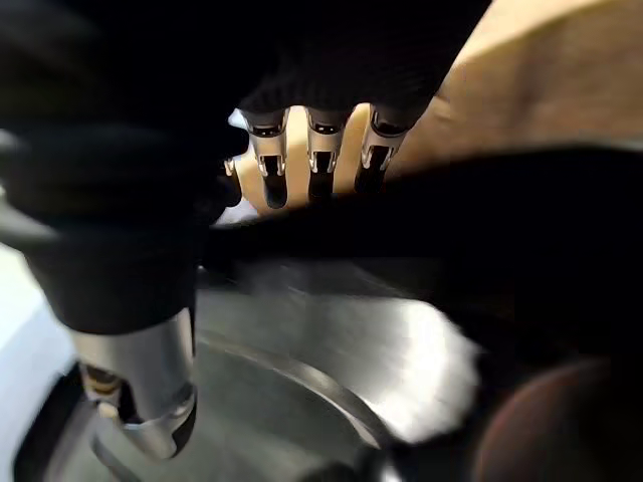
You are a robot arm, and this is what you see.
Does the spot at pixel x=54, y=303 appear closer to the camera than the spot at pixel x=617, y=42 in this picture?
Yes
Does the spot at pixel x=80, y=77 appear closer to the camera than the spot at pixel x=172, y=354 in this picture?
Yes
Does the spot at pixel x=492, y=467 appear closer to the camera than the spot at pixel x=471, y=16 in this picture?
No
Depth estimate for the spot at pixel x=81, y=162, please. In centimetres, please.
Depth: 4.3 cm.
Now find how far the spot at pixel x=80, y=77 is from the spot at pixel x=172, y=354. In centimetres, please.
That's roughly 5.1 cm.
How long would a straight line from the spot at pixel x=81, y=162 to the spot at pixel x=471, y=16 be in centimetres?
Around 7.3 cm, point to point.
I need the actual distance from the spot at pixel x=617, y=42 to the spot at pixel x=492, y=467, not the on-screen one. In centimetres, please.
Best guess: 13.8 cm.
